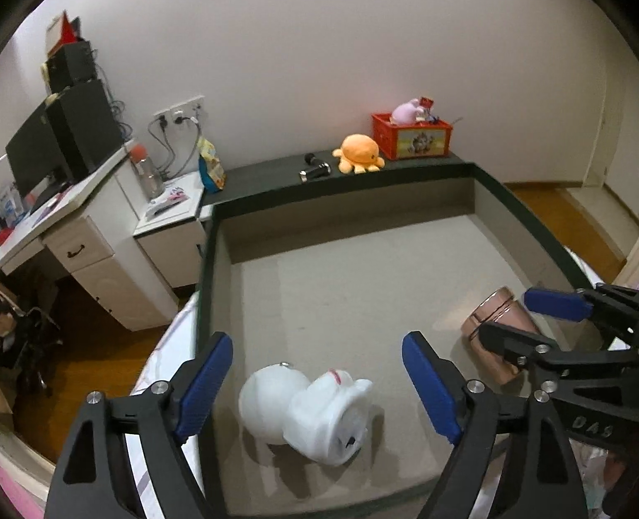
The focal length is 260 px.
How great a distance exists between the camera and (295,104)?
96.9 cm

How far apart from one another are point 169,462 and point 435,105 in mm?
1475

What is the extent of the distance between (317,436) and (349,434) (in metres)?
0.021

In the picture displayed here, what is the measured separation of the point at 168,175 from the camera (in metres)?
1.031

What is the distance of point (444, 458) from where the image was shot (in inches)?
4.16

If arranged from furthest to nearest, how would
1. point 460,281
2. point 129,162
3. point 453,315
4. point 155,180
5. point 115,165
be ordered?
point 155,180, point 129,162, point 115,165, point 460,281, point 453,315

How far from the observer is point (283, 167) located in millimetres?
1051

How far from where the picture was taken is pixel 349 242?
9.47 inches

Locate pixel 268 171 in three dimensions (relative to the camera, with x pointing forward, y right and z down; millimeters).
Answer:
(1041, -219, -381)

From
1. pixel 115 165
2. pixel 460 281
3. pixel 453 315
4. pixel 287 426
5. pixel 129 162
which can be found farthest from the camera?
pixel 129 162

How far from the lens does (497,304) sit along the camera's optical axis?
0.123 metres

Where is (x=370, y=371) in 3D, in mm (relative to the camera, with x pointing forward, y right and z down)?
(154, 34, 74)

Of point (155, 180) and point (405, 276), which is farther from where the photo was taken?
point (155, 180)

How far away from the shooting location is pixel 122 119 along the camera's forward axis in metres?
0.771

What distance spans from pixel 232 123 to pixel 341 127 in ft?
1.645

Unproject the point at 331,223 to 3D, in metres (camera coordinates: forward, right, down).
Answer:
(0.241, 0.011, -0.034)

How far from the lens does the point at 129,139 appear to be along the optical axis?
831 mm

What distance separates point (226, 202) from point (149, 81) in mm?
1081

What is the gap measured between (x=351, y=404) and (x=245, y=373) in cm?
8.8

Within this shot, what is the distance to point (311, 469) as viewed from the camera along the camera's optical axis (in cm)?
11.2

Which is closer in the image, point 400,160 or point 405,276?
point 405,276

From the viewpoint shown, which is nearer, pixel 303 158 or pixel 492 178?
pixel 492 178
